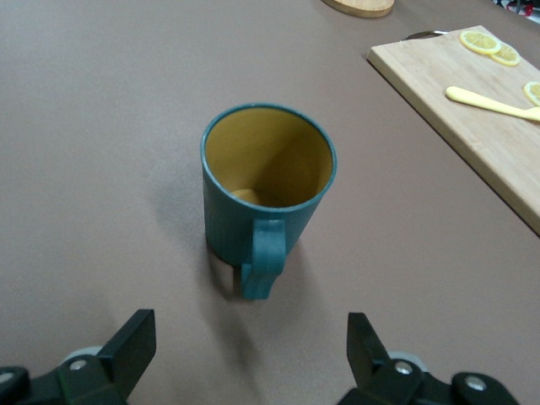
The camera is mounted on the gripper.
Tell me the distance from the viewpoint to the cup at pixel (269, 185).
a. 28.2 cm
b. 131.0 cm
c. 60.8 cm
a
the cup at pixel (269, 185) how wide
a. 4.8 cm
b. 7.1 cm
b
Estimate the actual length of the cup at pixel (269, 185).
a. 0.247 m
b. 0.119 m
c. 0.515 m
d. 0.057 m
b
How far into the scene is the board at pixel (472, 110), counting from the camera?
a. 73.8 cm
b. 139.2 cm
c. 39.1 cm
c
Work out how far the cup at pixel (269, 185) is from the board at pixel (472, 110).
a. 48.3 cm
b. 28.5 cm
b
